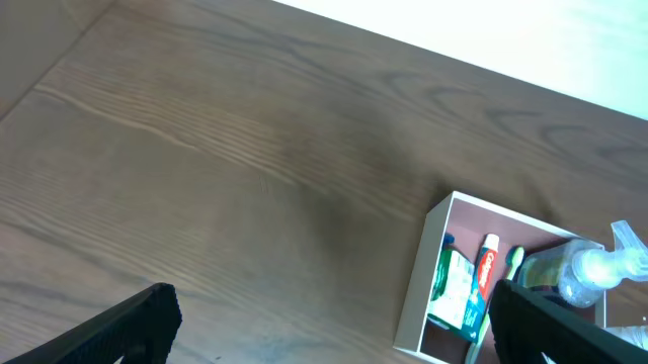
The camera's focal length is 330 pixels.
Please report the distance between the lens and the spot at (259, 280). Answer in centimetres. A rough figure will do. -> 43 cm
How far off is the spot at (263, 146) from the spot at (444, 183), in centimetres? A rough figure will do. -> 29 cm
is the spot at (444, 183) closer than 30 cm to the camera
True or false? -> false
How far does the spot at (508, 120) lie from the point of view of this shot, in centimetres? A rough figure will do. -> 57 cm
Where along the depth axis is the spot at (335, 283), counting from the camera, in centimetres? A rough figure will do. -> 43 cm
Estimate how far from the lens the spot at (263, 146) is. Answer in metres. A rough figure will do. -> 0.51 m
